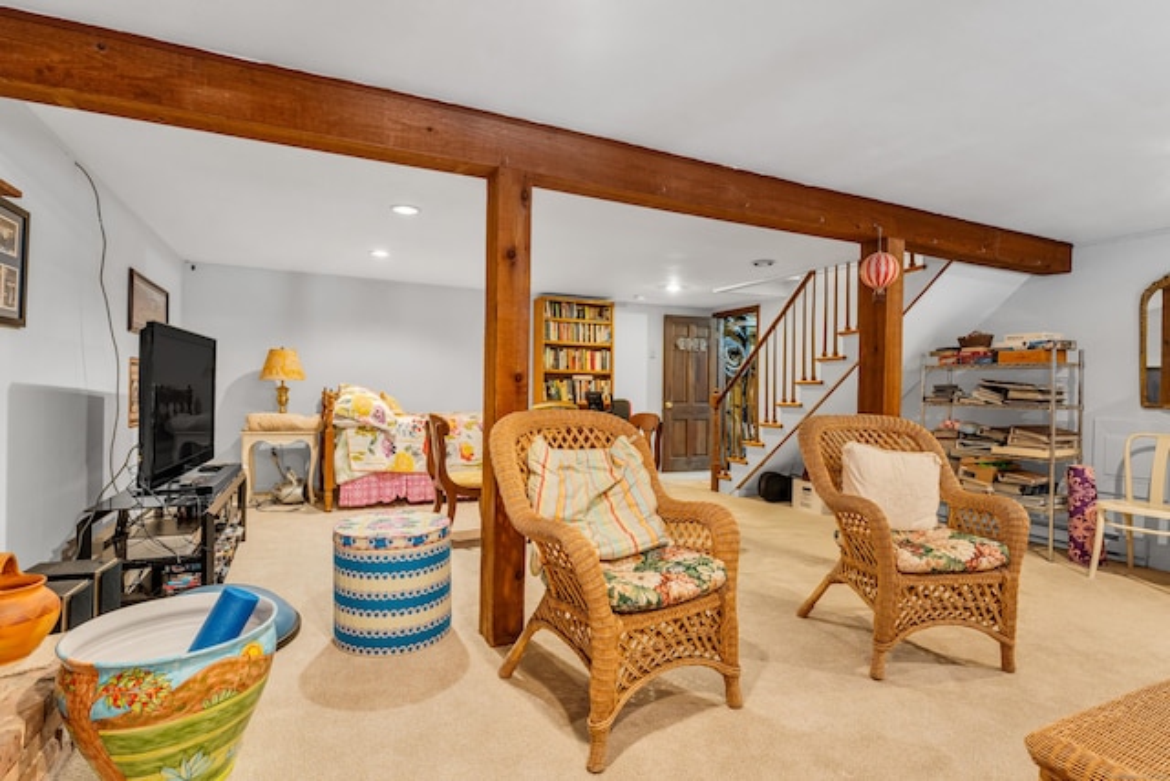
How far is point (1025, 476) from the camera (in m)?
4.21
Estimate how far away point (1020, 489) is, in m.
4.22
